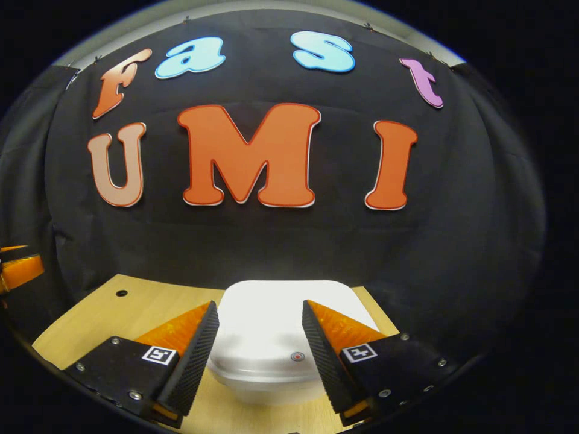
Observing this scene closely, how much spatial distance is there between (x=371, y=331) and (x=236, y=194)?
0.459 meters

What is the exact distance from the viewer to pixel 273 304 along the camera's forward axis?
0.271 m

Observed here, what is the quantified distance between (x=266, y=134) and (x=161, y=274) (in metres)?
0.683

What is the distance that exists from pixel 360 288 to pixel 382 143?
599 millimetres

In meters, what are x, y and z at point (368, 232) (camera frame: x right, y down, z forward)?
(0.246, 0.051, 0.564)

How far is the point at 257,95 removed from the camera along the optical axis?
38.4 cm

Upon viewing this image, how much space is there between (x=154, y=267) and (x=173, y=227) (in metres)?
0.256

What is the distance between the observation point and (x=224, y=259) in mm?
577

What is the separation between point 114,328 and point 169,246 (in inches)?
15.95

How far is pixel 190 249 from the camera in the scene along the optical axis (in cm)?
55.8

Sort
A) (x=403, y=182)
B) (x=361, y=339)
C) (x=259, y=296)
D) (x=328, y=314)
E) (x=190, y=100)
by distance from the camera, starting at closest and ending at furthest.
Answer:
1. (x=361, y=339)
2. (x=328, y=314)
3. (x=259, y=296)
4. (x=190, y=100)
5. (x=403, y=182)

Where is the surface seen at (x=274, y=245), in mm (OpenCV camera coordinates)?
(-44, 93, 559)

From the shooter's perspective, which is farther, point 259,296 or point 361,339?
point 259,296

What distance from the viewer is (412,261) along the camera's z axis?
24.64 inches

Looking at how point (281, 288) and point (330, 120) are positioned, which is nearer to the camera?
point (281, 288)

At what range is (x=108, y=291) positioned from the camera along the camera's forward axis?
0.466 metres

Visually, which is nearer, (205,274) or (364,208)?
(364,208)

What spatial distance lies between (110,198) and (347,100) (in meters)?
0.820

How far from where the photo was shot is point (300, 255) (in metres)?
0.581

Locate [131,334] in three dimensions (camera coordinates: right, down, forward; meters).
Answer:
(-0.455, 0.409, 0.325)

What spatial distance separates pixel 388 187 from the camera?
0.503 meters

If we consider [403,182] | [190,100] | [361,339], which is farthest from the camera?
[403,182]

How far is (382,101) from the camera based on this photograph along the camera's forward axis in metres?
0.397
